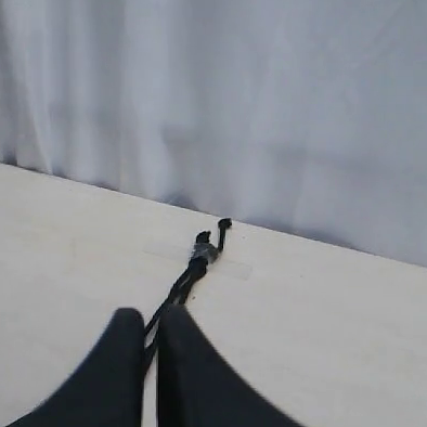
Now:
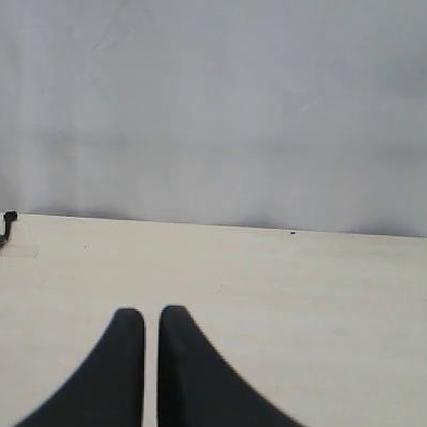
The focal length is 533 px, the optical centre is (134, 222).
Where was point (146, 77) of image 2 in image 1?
[410, 102]
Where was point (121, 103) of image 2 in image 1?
[372, 126]
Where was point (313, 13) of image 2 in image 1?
out of view
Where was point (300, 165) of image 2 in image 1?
out of view
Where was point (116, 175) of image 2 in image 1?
[347, 199]
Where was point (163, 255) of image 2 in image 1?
[389, 304]
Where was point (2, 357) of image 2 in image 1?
hidden
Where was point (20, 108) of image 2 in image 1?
[255, 118]
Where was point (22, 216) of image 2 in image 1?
[236, 224]
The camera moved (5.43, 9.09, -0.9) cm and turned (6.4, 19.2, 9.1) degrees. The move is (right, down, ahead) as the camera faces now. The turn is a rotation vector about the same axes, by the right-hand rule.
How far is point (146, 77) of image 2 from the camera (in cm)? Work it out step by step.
Match in image 1: (410, 102)
Lens distortion: small
Without the rotation = (410, 102) rotated by (-6.4, -19.2, -9.1) degrees = (193, 148)
Parallax in y = 148 - 77 = 71 px
Pixels from centre = 148 - 222 = -74 px
Depth = (focal length * move down - pixels from centre * move ahead) / parallax = (533 * 9.09 - (-74) * (-0.9)) / 71 = (4844.97 - 66.6) / 71 = 4778.37 / 71 = 67.3 cm
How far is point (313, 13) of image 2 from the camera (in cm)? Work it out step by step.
Match in image 1: out of view, so can't triangulate
Estimated depth ~ 60.4 cm
